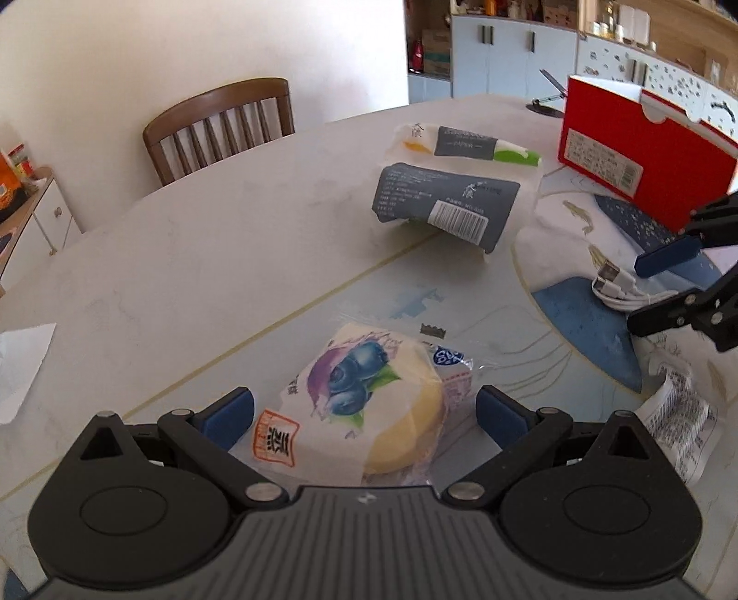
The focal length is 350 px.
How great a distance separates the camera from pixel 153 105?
27.85 inches

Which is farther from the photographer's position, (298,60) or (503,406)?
(298,60)

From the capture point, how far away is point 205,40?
2.220 feet

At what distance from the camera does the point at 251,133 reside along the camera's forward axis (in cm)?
92.6

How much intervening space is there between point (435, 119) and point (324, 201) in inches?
10.81

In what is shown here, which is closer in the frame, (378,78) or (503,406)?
(503,406)

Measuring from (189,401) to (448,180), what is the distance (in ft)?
0.655

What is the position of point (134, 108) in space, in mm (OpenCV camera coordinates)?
(-642, -551, 676)

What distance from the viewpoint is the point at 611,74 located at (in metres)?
1.226

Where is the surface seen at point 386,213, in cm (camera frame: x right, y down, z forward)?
(1.3, -6.0, 21.7)

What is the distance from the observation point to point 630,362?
157mm

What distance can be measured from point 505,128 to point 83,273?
55.8 cm

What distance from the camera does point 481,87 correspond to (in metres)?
2.036

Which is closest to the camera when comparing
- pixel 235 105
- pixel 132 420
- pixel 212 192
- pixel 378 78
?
pixel 132 420

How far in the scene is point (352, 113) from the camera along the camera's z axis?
3.706 feet

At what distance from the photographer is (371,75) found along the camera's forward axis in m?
1.071

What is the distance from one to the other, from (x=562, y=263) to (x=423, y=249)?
0.103 meters

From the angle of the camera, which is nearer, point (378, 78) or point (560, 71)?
point (378, 78)

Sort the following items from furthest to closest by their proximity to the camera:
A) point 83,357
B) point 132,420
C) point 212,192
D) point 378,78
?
point 378,78 > point 212,192 > point 83,357 > point 132,420

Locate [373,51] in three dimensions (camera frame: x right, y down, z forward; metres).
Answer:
(0.028, -0.933, 1.003)

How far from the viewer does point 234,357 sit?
0.185 metres

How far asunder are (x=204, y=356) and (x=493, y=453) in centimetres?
16.3

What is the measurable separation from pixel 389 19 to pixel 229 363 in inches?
52.66
